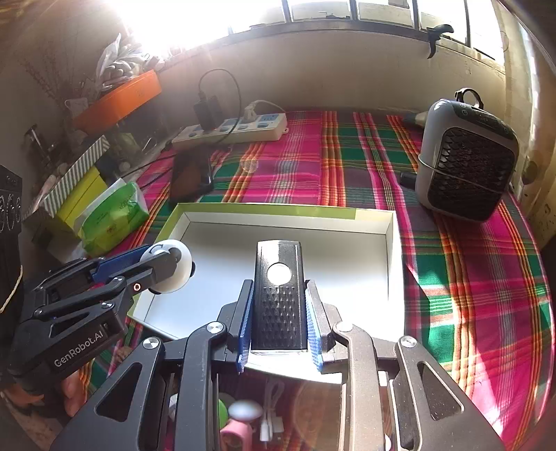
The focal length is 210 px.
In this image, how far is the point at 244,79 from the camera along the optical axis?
40.8 centimetres

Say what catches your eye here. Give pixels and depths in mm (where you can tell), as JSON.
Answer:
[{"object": "black flashlight", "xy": [278, 295], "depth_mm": 106}, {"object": "plaid cloth", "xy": [469, 278]}, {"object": "white cable", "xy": [269, 422]}]

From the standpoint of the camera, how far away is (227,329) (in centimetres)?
7.8

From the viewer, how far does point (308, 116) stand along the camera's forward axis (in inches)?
15.95

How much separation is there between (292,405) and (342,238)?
0.528ft

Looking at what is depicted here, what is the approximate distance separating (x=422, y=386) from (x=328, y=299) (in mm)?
132

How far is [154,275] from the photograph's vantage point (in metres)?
0.127

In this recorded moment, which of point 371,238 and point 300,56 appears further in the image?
point 300,56

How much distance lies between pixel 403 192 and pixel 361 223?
3.65 inches

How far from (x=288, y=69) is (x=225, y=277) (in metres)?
0.446

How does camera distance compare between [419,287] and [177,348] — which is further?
[419,287]

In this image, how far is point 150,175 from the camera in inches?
15.04

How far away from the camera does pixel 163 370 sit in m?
0.059

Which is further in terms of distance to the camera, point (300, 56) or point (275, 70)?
point (275, 70)

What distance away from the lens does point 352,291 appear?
0.174 metres

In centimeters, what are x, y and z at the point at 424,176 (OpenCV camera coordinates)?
(15.8, -6.0, 18.3)

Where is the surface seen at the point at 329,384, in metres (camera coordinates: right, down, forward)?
(0.041, 0.117, 0.131)

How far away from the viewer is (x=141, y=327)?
185mm
